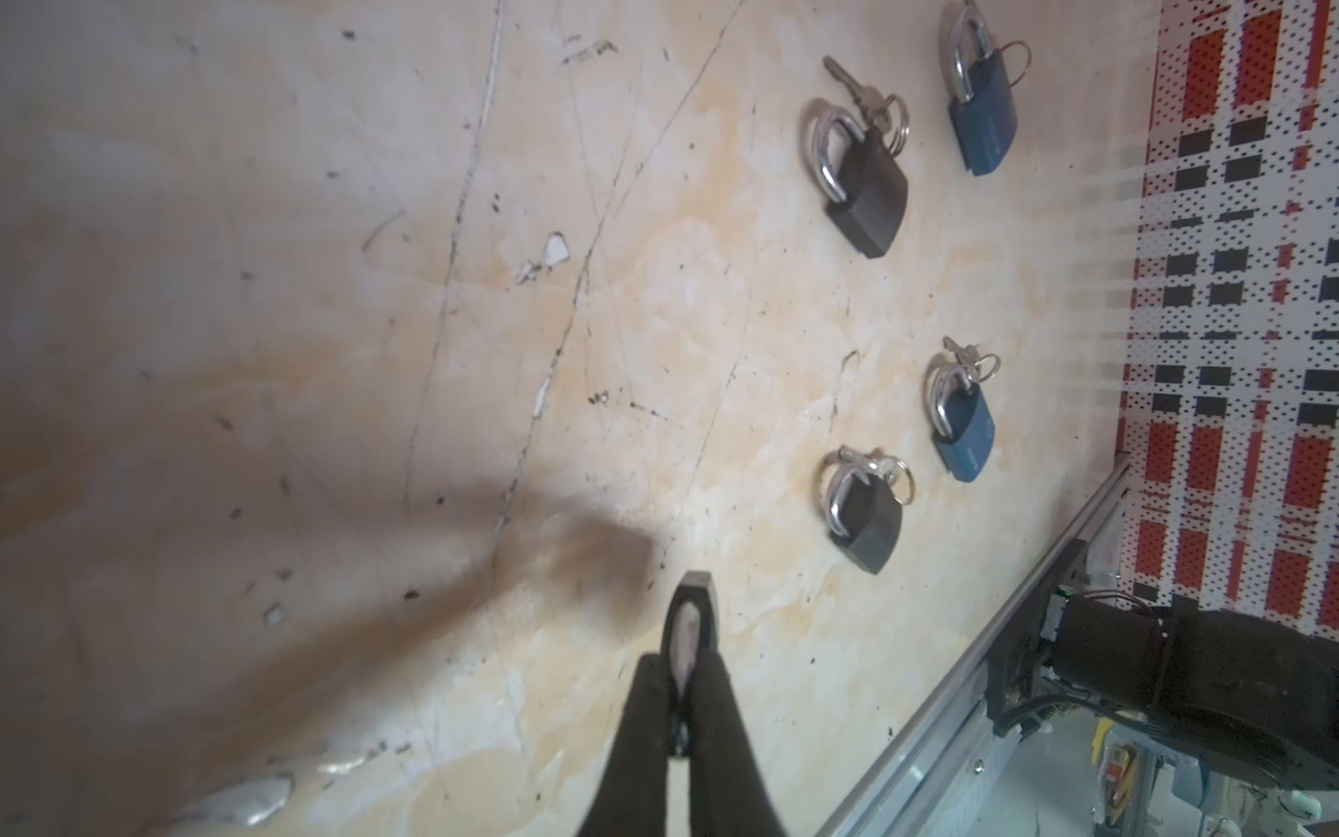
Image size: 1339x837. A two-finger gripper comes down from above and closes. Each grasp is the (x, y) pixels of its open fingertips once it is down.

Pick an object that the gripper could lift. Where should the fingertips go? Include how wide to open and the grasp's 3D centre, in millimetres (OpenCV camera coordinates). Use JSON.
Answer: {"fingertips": [[846, 594], [883, 430]], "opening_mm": 68, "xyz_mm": [80, 39, 204]}

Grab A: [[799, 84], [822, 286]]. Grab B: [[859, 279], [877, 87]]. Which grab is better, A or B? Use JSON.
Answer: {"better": "B", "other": "slips"}

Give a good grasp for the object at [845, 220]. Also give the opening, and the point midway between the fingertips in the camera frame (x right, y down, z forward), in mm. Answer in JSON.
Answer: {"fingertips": [[851, 92], [858, 278]], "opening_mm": 60, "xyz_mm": [65, -77, 174]}

